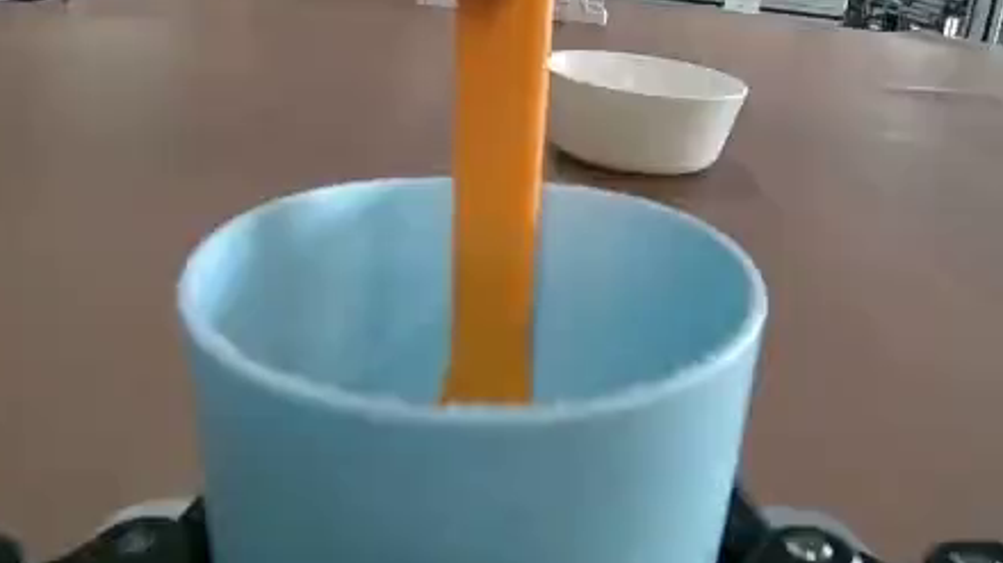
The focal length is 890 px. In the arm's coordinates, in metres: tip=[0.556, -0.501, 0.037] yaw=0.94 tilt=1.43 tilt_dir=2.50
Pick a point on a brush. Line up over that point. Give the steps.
Brush: at (502, 176)
Where the gripper would land: (490, 440)
Offset right in the picture ≈ -0.001 m
Offset up in the picture ≈ -0.018 m (as if seen from straight overhead; perspective puts the point's pixel above the landing spot)
Picture right, in the arm's axes = (cos(yaw), sin(yaw)) = (cos(0.94), sin(0.94)) = (0.590, 0.808)
Picture up, in the arm's axes = (-sin(yaw), cos(yaw)) = (-0.808, 0.590)
Move = offset right × picture right + offset up × picture up = -0.001 × (0.590, 0.808) + (-0.018) × (-0.808, 0.590) = (0.014, -0.011) m
Goal = tip + move = (0.556, -0.501) + (0.014, -0.011) = (0.570, -0.512) m
Length of the move = √(0.014² + (-0.011)²) = 0.018 m
Already lined up (within 0.02 m)? 0.018 < 0.02, so yes
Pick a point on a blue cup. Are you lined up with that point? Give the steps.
Blue cup: at (468, 438)
Where the gripper would land: (490, 440)
Offset right in the picture ≈ -0.001 m
Offset up in the picture ≈ -0.071 m
Picture right, in the arm's axes = (cos(yaw), sin(yaw)) = (cos(0.94), sin(0.94)) = (0.590, 0.808)
Picture up, in the arm's axes = (-sin(yaw), cos(yaw)) = (-0.808, 0.590)
Move = offset right × picture right + offset up × picture up = -0.001 × (0.590, 0.808) + (-0.071) × (-0.808, 0.590) = (0.057, -0.043) m
Goal = tip + move = (0.556, -0.501) + (0.057, -0.043) = (0.613, -0.544) m
Length of the move = √(0.057² + (-0.043)²) = 0.071 m
Lined up (within 0.02 m)? 0.071 ≥ 0.02, so no
